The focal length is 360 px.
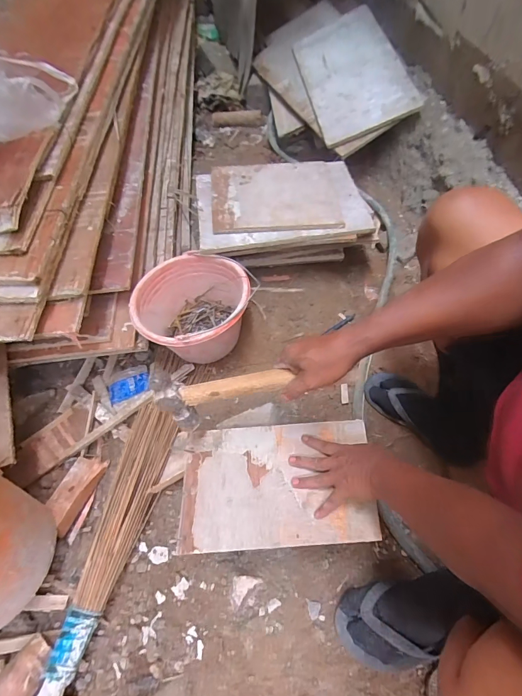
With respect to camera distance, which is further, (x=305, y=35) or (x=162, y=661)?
(x=305, y=35)

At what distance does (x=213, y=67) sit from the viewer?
1.837 m

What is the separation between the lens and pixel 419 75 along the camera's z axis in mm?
1143

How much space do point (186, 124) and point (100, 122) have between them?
0.613 m

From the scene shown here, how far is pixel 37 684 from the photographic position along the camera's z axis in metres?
0.604

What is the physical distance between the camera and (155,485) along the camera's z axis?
722 millimetres

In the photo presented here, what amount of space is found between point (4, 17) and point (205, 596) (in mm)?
1584

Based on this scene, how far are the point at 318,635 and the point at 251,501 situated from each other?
248mm

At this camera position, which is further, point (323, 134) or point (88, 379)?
point (323, 134)

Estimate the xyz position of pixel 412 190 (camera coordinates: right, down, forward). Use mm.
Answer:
(493, -507, 1085)

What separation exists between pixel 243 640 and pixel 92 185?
939 millimetres

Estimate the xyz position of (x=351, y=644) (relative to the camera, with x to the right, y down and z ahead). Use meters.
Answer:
(0.149, 0.471, 0.581)

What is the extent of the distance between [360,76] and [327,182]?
1.812 ft

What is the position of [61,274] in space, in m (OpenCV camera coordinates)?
(-0.374, -0.144, 0.708)

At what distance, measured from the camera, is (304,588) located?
0.629 m

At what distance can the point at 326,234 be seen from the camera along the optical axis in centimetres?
84.8

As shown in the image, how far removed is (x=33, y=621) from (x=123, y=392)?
0.436 m

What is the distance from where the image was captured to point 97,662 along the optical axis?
64.4cm

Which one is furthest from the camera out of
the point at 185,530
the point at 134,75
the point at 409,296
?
the point at 134,75

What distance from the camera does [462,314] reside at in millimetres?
385

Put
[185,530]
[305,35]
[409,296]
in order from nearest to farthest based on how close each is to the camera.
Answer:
[409,296]
[185,530]
[305,35]

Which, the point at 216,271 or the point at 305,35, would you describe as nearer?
the point at 216,271

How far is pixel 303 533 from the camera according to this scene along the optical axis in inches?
22.29
